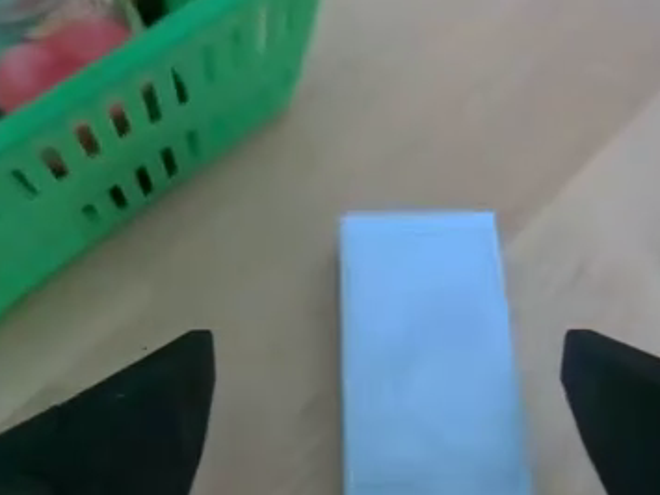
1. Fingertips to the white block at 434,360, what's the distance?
around 1.0cm
